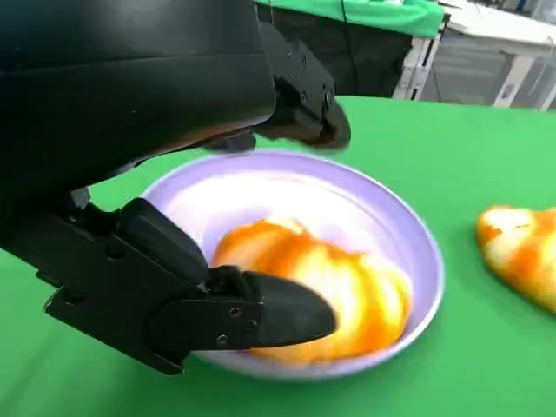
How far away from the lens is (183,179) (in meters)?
0.260

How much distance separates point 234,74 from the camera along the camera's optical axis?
0.076 meters

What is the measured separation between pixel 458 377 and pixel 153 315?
165mm

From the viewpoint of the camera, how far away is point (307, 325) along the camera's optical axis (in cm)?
11.3

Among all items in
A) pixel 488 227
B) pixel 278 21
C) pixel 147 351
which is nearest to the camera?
pixel 147 351

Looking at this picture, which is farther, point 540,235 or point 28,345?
point 540,235

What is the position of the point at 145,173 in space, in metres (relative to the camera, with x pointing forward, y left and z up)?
(0.297, 0.119, 0.032)

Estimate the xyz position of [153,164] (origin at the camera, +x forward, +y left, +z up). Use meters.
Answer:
(0.308, 0.117, 0.041)

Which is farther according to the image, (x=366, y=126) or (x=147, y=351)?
(x=366, y=126)

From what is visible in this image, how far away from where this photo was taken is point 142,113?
0.205ft

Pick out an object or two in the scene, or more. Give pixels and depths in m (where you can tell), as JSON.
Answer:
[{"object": "bread", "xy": [340, 287]}, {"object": "plate", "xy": [416, 235], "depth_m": 0.227}]

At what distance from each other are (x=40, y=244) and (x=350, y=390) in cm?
15.1

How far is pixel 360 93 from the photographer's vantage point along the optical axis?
96.5 centimetres

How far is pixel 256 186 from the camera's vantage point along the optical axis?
0.282 metres

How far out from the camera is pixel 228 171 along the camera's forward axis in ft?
0.922

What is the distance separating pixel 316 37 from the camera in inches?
34.02

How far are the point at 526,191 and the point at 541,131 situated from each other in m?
0.206

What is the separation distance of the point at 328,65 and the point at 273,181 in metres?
0.730
